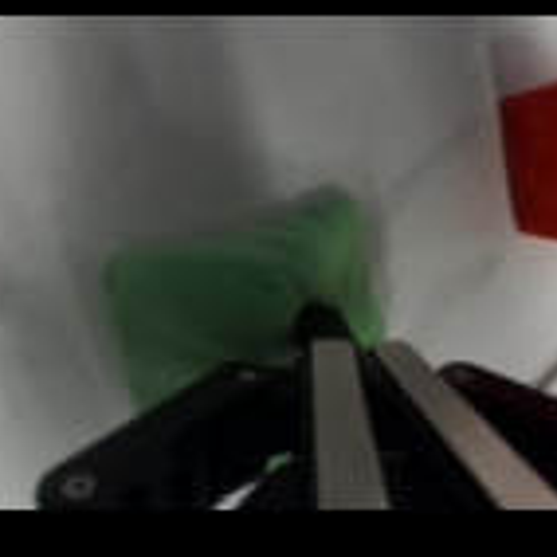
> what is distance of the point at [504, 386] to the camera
Roughly 10.8 centimetres.
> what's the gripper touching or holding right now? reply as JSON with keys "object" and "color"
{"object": "cloth", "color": "green"}
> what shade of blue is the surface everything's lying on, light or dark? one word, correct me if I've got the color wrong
Grayish-white
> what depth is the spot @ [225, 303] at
Roughly 13.7 centimetres.
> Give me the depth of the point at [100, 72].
Roughly 15.3 centimetres.
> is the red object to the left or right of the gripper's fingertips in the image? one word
Right
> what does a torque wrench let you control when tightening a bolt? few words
How much torque is applied
